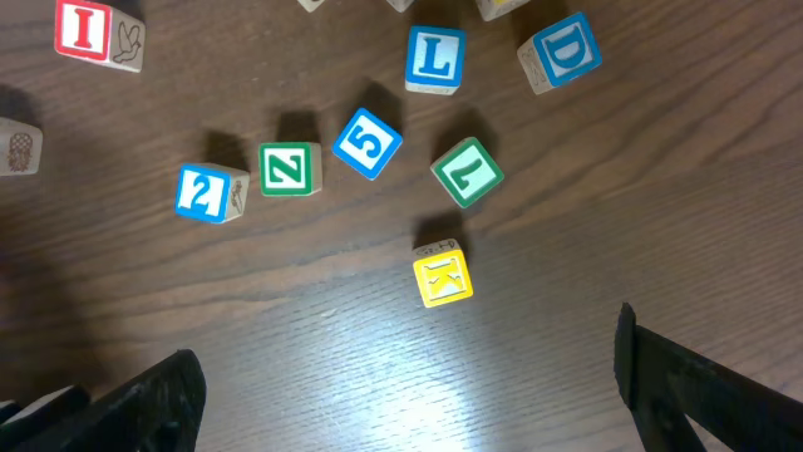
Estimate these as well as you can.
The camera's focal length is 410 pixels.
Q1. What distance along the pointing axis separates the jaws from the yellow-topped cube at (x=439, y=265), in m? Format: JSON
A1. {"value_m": 0.14}

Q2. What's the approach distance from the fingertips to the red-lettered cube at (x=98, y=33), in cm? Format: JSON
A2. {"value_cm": 17}

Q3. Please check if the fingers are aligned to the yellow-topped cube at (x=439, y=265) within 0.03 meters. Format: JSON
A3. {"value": false}

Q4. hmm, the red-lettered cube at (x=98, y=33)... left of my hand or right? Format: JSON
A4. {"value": "left"}

